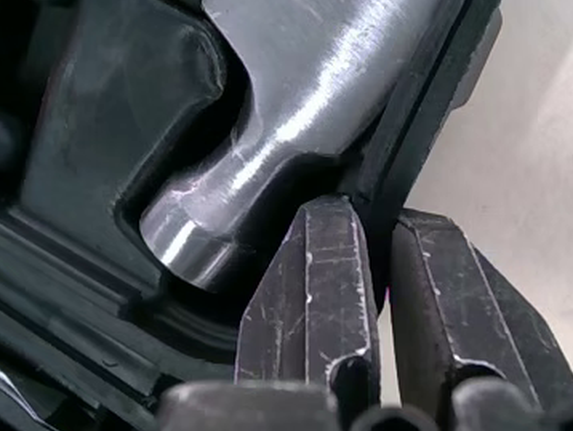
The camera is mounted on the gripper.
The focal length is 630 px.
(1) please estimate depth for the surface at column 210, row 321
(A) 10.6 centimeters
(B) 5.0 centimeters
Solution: A
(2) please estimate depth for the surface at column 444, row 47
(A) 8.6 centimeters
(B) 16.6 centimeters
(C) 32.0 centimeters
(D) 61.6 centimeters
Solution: A
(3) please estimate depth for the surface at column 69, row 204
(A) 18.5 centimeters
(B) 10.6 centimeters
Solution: B
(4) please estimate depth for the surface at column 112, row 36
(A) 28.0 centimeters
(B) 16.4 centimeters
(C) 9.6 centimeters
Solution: C
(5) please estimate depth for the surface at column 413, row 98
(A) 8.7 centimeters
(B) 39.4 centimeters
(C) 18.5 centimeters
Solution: A
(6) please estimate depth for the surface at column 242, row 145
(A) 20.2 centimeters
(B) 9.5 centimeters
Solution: B
